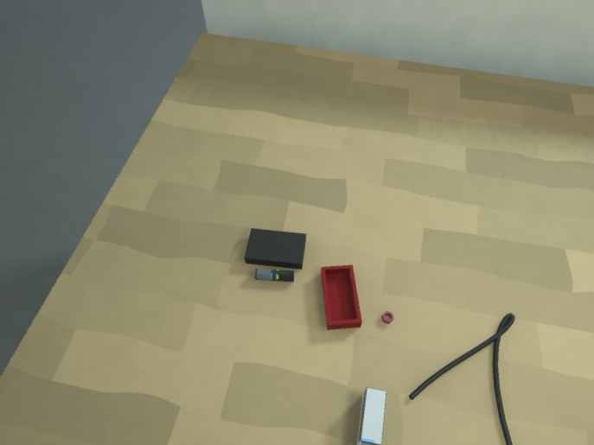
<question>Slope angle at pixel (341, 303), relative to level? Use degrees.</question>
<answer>Around 0 deg.</answer>
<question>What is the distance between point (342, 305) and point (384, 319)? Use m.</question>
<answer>Around 0.053 meters.</answer>
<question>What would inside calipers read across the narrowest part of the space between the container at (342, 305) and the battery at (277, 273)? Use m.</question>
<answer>Around 0.034 meters.</answer>
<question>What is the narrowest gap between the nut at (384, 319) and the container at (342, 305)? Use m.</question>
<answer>Around 0.028 meters.</answer>
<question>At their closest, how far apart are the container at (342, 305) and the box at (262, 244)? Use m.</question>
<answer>Around 0.025 meters.</answer>
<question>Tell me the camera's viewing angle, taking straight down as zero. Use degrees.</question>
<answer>Around 35 deg.</answer>
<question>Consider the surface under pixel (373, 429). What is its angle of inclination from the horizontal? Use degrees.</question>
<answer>Around 0 deg.</answer>
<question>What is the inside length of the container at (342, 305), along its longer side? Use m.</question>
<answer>Around 0.069 meters.</answer>
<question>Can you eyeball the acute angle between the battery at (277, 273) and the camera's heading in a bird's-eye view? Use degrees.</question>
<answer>Around 85 deg.</answer>
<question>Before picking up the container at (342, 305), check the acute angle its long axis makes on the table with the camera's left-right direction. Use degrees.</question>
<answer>Around 86 deg.</answer>
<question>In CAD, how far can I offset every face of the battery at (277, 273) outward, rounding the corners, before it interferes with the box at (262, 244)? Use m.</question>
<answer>Around 0.008 meters.</answer>
